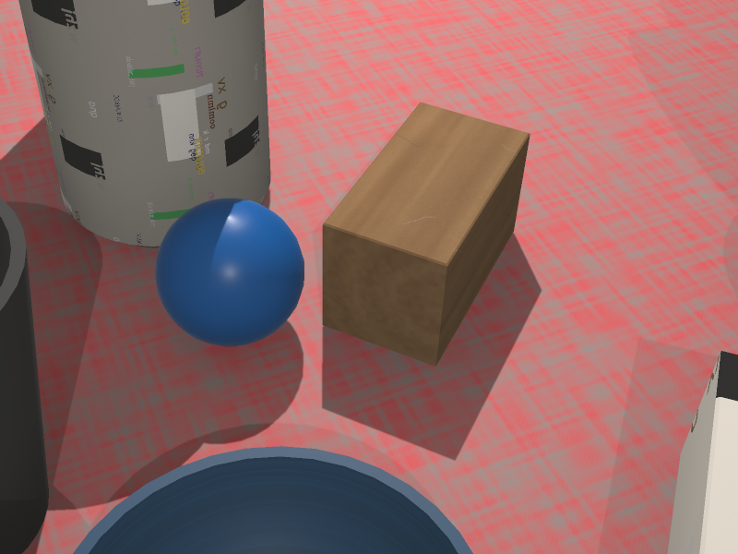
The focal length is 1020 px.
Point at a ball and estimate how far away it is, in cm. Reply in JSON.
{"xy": [230, 271], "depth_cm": 27.4}
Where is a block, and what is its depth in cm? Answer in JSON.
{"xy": [422, 231], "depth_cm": 28.2}
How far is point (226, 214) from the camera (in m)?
0.281
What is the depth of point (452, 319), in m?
0.300
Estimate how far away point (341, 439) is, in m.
0.280
